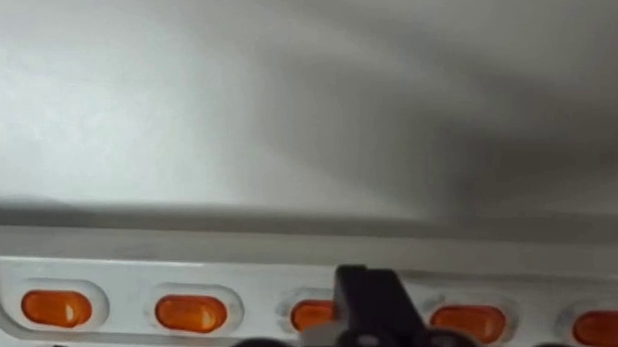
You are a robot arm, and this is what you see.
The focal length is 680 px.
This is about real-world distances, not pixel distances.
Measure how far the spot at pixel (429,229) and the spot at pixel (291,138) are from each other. 5.7 centimetres
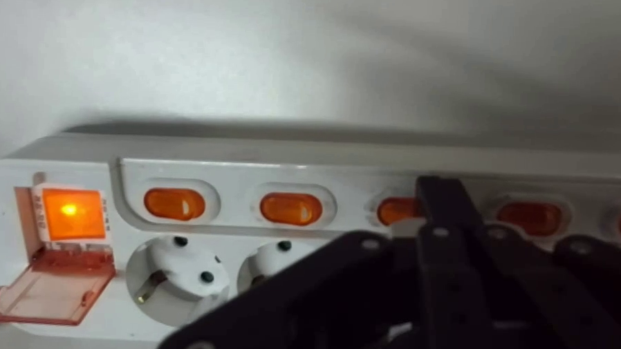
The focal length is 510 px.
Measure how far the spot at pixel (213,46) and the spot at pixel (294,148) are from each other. 5.2 centimetres
